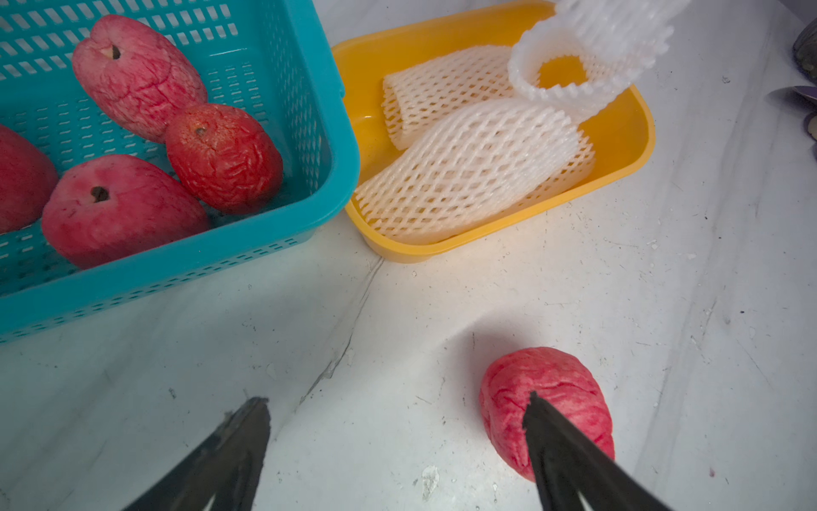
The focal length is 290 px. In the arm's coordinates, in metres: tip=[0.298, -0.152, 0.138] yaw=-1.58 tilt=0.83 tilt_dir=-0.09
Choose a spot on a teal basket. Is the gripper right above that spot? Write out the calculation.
Teal basket: pixel (256, 47)
Where the gripper would land: (388, 388)
Gap right in the picture ≈ -0.128 m
Gap up in the picture ≈ 0.279 m
Picture right, in the arm's axes = (cos(yaw), sin(yaw)) = (cos(-1.58), sin(-1.58)) = (-0.009, -1.000)
Picture up, in the arm's axes = (-sin(yaw), cos(yaw)) = (1.000, -0.009)
Move = gap right * picture right + gap up * picture up = -0.128 * (-0.009, -1.000) + 0.279 * (1.000, -0.009) = (0.280, 0.125) m
Target = tip + move = (0.298, -0.152) + (0.280, 0.125) = (0.578, -0.027) m
Distance to move = sqrt(0.280^2 + 0.125^2) = 0.307 m
Lined up (within 0.02 m)? 0.307 >= 0.02, so no
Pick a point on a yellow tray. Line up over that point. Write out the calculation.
Yellow tray: pixel (381, 54)
Where the gripper would land: (388, 388)
Gap right in the picture ≈ -0.010 m
Gap up in the picture ≈ 0.227 m
Picture right, in the arm's axes = (cos(yaw), sin(yaw)) = (cos(-1.58), sin(-1.58)) = (-0.009, -1.000)
Picture up, in the arm's axes = (-sin(yaw), cos(yaw)) = (1.000, -0.009)
Move = gap right * picture right + gap up * picture up = -0.010 * (-0.009, -1.000) + 0.227 * (1.000, -0.009) = (0.227, 0.008) m
Target = tip + move = (0.298, -0.152) + (0.227, 0.008) = (0.525, -0.144) m
Distance to move = sqrt(0.227^2 + 0.008^2) = 0.227 m
Lined up to begin with (within 0.02 m)? 0.227 >= 0.02, so no
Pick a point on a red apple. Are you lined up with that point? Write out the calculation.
Red apple: pixel (222, 153)
Where the gripper would land: (388, 388)
Gap right in the picture ≈ -0.108 m
Gap up in the picture ≈ 0.131 m
Picture right, in the arm's axes = (cos(yaw), sin(yaw)) = (cos(-1.58), sin(-1.58)) = (-0.009, -1.000)
Picture up, in the arm's axes = (-sin(yaw), cos(yaw)) = (1.000, -0.009)
Move = gap right * picture right + gap up * picture up = -0.108 * (-0.009, -1.000) + 0.131 * (1.000, -0.009) = (0.132, 0.107) m
Target = tip + move = (0.298, -0.152) + (0.132, 0.107) = (0.430, -0.045) m
Distance to move = sqrt(0.132^2 + 0.107^2) = 0.170 m
Lined up (within 0.02 m)? 0.170 >= 0.02, so no
